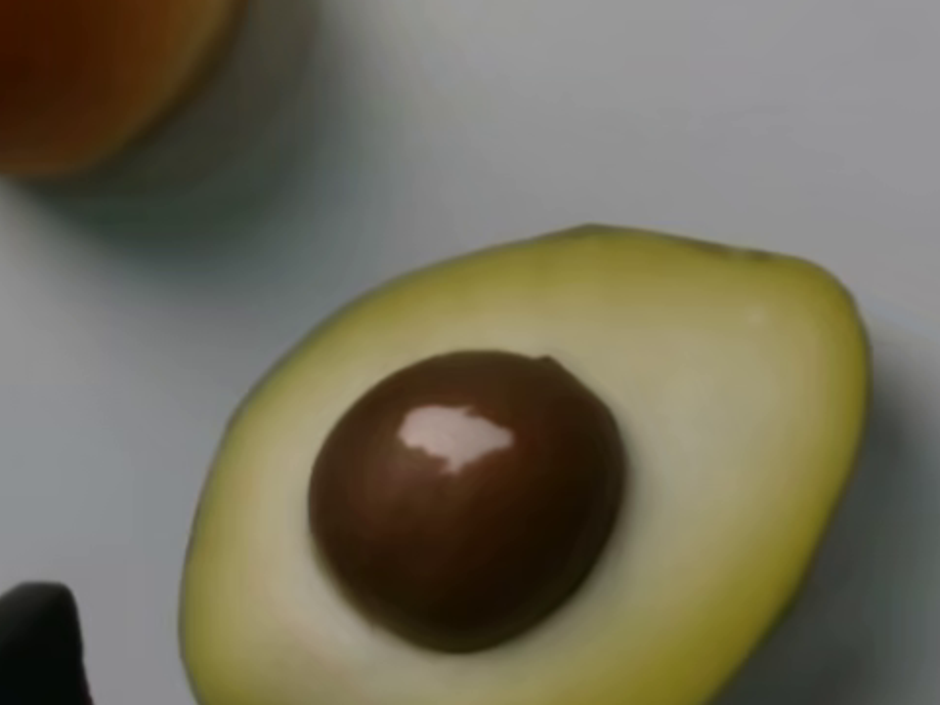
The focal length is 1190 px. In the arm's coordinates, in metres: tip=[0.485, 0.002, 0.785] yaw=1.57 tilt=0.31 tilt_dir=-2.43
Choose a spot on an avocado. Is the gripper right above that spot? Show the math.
Avocado: pixel (540, 491)
Spot straight below the gripper: (549, 552)
Error right in the image ≈ -0.001 m
Error up in the image ≈ 0.007 m
Image right, in the arm's axes = (cos(yaw), sin(yaw)) = (cos(1.57), sin(1.57)) = (0.001, 1.000)
Image up, in the arm's axes = (-sin(yaw), cos(yaw)) = (-1.000, 0.001)
Move = error right · image right + error up · image up = -0.001 · (0.001, 1.000) + 0.007 · (-1.000, 0.001) = (-0.007, -0.001) m
Target = tip + move = (0.485, 0.002) + (-0.007, -0.001) = (0.478, 0.001) m
Distance to move = √((-0.007)² + (-0.001)²) = 0.007 m
Lined up (within 0.02 m)? 0.007 < 0.02, so yes
